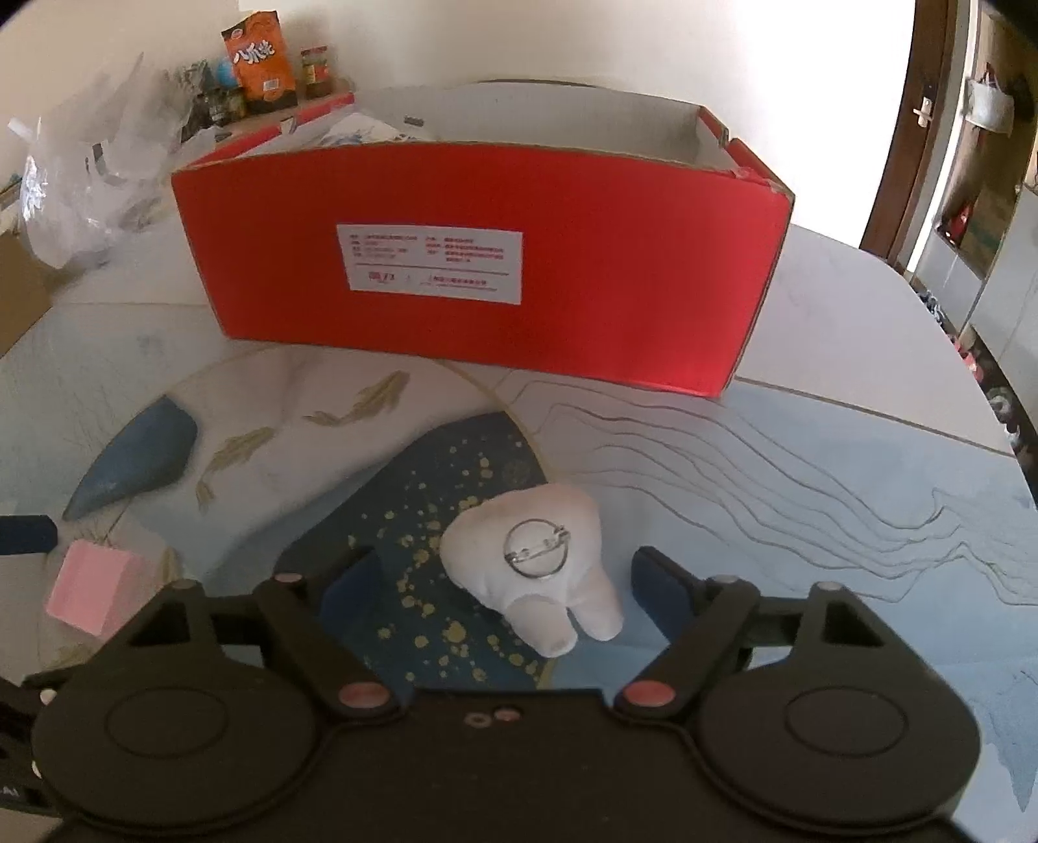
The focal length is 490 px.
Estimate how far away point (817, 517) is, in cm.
17.3
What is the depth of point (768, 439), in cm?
20.2
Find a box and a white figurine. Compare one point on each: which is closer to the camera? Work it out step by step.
Box: pixel (567, 229), depth ≈ 16.6 cm
White figurine: pixel (524, 551), depth ≈ 13.9 cm
Comparison: 13.9 < 16.6
Closer to the camera: white figurine
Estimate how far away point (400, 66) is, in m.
0.870
